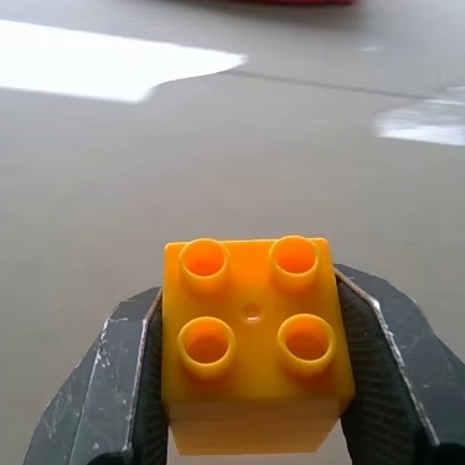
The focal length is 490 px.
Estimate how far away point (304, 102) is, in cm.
24.5
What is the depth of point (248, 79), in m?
0.255
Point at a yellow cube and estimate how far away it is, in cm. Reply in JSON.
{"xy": [258, 345], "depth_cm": 8.2}
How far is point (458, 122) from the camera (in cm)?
24.9
